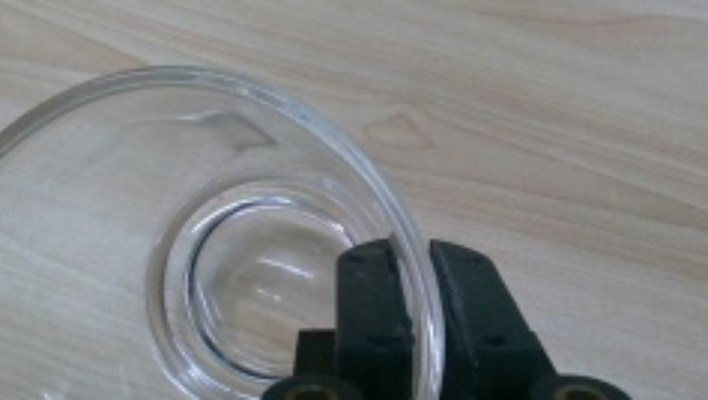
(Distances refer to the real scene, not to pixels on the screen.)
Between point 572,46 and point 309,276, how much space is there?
0.112 metres

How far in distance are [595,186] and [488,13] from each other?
6.5 cm

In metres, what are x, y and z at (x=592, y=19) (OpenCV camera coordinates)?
(0.075, -0.057, 0.209)

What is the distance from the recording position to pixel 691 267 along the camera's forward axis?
182mm

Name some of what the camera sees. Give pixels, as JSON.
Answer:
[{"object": "small round tumbler", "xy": [171, 329]}]

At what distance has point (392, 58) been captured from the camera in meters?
0.204

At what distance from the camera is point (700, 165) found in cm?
19.2

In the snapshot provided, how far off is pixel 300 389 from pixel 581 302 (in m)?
0.126

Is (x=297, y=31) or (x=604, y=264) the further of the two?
(x=297, y=31)

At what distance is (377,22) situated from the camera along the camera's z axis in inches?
8.19

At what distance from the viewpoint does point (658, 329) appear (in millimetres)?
175

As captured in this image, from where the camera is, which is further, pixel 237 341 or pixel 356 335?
pixel 237 341

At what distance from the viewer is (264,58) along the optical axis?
20.3 centimetres

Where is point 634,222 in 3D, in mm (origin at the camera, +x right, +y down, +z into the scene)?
(81, 7, 186)

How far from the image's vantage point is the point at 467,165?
0.629 ft

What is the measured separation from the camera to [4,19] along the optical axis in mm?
207

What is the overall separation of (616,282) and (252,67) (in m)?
0.124

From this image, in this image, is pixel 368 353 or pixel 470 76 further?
pixel 470 76
